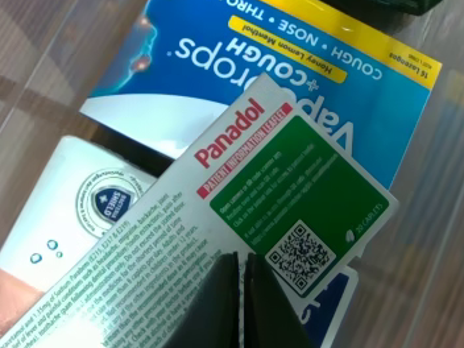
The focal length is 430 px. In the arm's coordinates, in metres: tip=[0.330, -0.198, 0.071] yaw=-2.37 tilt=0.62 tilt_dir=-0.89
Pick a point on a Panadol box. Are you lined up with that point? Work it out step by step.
Panadol box: at (277, 182)
Going straight down, the gripper lands at: (230, 237)
Error right in the image ≈ 0.010 m
Error up in the image ≈ 0.021 m
Image right, in the arm's axes = (cos(yaw), sin(yaw)) = (cos(-2.37), sin(-2.37)) = (-0.717, -0.697)
Image up, in the arm's axes = (-sin(yaw), cos(yaw)) = (0.697, -0.717)
Move = error right × image right + error up × image up = 0.010 × (-0.717, -0.697) + 0.021 × (0.697, -0.717) = (0.007, -0.022) m
Target = tip + move = (0.330, -0.198) + (0.007, -0.022) = (0.337, -0.220) m
Distance to move = √(0.007² + (-0.022)²) = 0.023 m
Lined up (within 0.02 m)? 0.023 ≥ 0.02, so no
